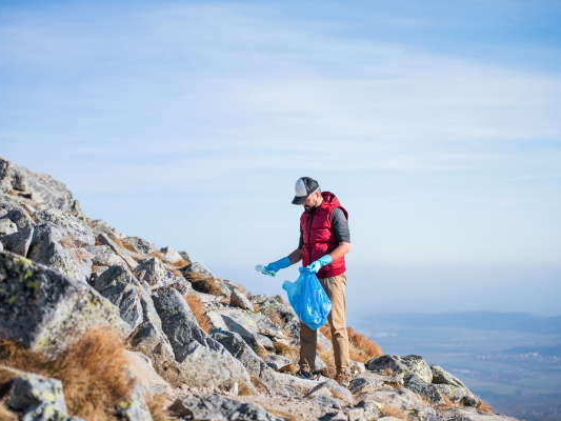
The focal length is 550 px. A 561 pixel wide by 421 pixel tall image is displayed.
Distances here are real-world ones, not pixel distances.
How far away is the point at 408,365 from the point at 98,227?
49.9 ft

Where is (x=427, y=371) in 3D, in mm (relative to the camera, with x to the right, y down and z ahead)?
(3731, 4066, 14079)

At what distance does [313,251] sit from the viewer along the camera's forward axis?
32.8ft

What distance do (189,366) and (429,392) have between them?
5969 mm

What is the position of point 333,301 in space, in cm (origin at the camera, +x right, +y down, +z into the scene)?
(93, 161, 980)

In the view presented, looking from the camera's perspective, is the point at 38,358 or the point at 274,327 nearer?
the point at 38,358

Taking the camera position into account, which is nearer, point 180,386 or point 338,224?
point 180,386

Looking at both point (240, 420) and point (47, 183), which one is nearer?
point (240, 420)

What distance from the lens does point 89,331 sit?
233 inches

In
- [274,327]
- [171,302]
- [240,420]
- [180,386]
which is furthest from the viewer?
[274,327]

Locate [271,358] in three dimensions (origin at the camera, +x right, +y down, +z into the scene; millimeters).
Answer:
(-207, 3227, 12100)

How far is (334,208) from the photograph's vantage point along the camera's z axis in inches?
386

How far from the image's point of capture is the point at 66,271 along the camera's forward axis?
30.0 ft

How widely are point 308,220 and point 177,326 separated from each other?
299 centimetres

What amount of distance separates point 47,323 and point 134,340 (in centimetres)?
238

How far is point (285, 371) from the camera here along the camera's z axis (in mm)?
11360

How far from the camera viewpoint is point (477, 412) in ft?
38.4

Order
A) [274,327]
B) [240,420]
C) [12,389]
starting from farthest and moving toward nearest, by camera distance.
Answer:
[274,327] → [240,420] → [12,389]

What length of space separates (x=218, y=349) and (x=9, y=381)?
3641 mm

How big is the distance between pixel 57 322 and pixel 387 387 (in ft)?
22.0

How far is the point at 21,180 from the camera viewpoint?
79.1 ft

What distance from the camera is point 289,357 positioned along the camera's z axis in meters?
13.2

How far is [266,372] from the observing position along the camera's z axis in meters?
9.22
